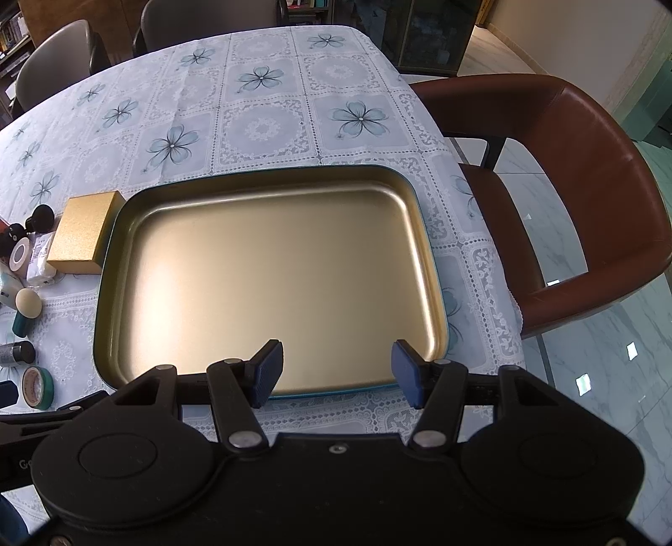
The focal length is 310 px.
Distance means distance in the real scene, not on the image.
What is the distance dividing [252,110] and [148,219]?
0.677ft

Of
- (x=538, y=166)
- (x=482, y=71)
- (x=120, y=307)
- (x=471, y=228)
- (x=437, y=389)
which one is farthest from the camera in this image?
(x=482, y=71)

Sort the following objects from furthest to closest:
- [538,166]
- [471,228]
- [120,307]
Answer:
1. [538,166]
2. [471,228]
3. [120,307]

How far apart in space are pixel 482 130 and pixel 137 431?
32.49 inches

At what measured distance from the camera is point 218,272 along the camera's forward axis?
0.28m

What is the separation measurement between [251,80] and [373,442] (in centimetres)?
51.4

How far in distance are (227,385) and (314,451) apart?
37 millimetres

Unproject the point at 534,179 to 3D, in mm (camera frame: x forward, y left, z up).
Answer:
(1409, -1064, 515)

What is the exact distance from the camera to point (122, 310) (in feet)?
0.85

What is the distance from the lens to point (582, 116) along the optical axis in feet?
1.56

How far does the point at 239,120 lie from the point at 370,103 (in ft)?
0.60

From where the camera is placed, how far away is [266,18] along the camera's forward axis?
0.80 metres

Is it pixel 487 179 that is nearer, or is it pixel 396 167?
pixel 396 167

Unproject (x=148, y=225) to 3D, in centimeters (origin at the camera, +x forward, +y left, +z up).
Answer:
(29.9, 21.0, 5.3)

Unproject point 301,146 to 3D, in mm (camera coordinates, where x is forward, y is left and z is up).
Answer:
(355, 45, 154)

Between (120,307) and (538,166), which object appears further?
(538,166)

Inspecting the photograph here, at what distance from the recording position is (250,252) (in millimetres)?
293

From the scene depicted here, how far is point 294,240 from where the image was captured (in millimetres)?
300

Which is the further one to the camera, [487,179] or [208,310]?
[487,179]

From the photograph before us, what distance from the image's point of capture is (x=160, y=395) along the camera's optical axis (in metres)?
0.07

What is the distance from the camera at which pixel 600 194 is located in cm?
47.6

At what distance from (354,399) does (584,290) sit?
387 mm

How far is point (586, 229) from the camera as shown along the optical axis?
523 millimetres
